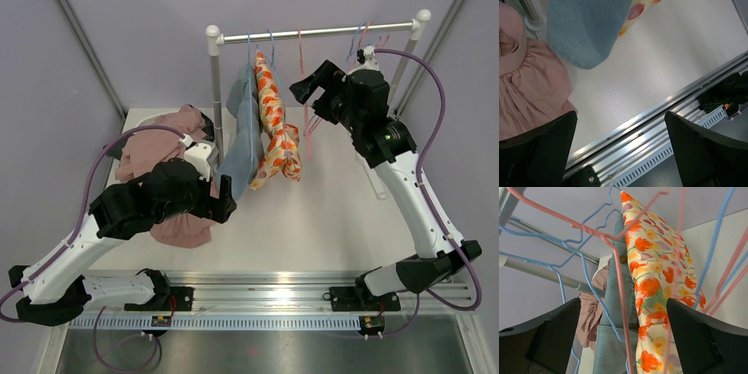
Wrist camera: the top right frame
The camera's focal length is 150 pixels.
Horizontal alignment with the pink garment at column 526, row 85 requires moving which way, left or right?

left

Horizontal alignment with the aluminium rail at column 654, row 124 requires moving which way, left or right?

right

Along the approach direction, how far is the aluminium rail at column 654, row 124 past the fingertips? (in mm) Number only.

162

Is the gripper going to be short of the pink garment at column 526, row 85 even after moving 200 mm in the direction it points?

no

